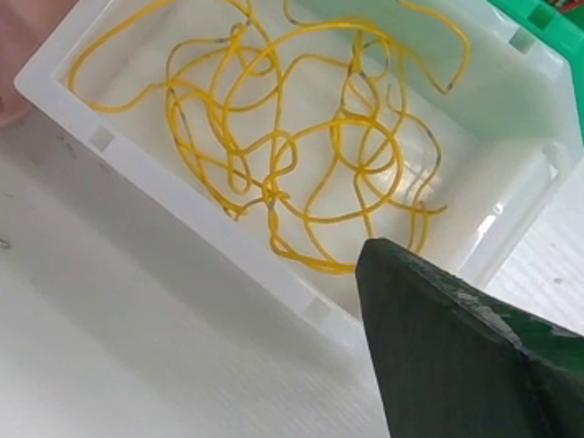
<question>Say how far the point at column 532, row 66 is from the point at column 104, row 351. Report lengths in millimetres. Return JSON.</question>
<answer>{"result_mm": 196}</answer>
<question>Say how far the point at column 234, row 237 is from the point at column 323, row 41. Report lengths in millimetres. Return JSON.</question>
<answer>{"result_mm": 117}</answer>
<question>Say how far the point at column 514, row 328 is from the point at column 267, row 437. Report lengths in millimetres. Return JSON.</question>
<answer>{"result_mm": 222}</answer>
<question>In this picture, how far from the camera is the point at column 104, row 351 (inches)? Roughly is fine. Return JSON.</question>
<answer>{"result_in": 12}</answer>
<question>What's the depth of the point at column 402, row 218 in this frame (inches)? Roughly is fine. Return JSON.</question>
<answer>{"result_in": 12}</answer>
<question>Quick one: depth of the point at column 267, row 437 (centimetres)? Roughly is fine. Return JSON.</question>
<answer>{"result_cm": 31}</answer>
